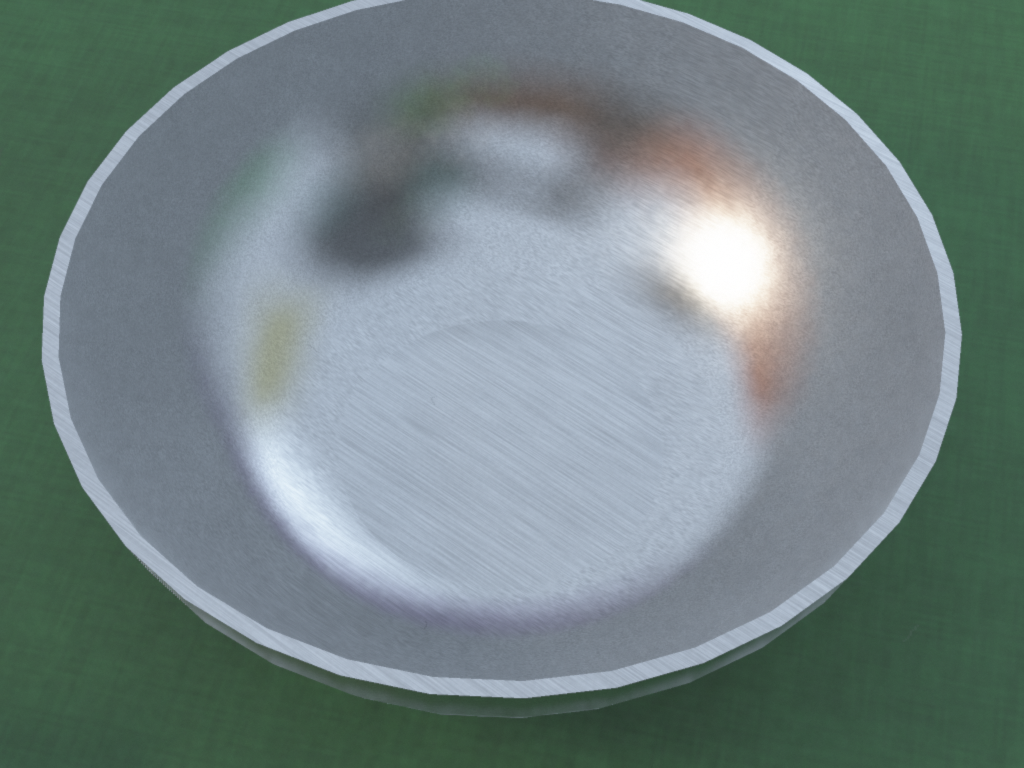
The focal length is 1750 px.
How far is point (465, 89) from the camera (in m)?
0.389
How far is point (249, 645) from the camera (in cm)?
29.0
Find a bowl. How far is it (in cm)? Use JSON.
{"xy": [501, 348], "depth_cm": 38.6}
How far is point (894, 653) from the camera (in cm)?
34.7
